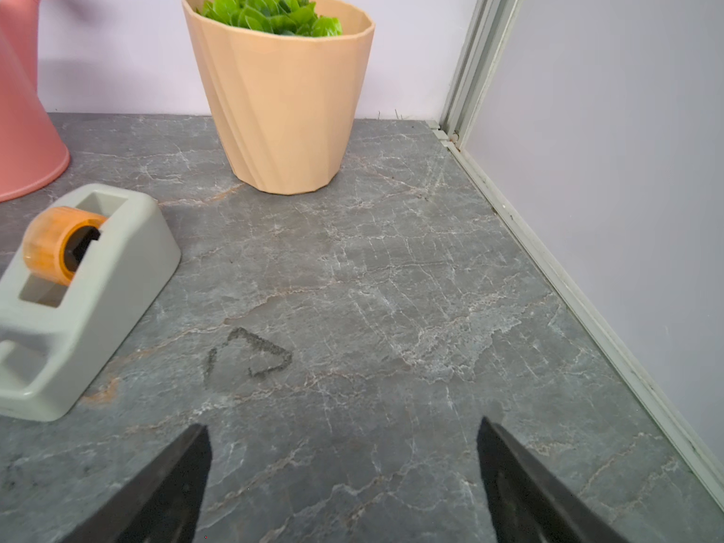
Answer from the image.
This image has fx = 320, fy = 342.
Query: Camera-to-spot at (22, 248) range?
Options: 7.4 cm | 14.7 cm
Result: 14.7 cm
Query: Pick the nearer of the spot at (437, 279) and the spot at (27, 268).
Options: the spot at (27, 268) | the spot at (437, 279)
Result: the spot at (27, 268)
Query: If you stretched a string from the spot at (438, 477) straight to the spot at (437, 279), how long would it be?
Options: 22.2 cm | 12.9 cm
Result: 12.9 cm
Query: Compared with the spot at (424, 60), is the spot at (464, 312) closer to the camera?
Options: Yes | No
Result: Yes
Query: Camera distance of the spot at (608, 248)?
Options: 14.4 cm | 28.1 cm
Result: 28.1 cm
Query: Compute the depth of the spot at (438, 477) in camera coordinates.
Options: 27.7 cm | 46.8 cm | 16.4 cm
Result: 16.4 cm
Query: I'd like to know the distance between the spot at (22, 248) and the spot at (464, 312).
Options: 15.1 cm | 8.6 cm | 26.5 cm
Result: 26.5 cm
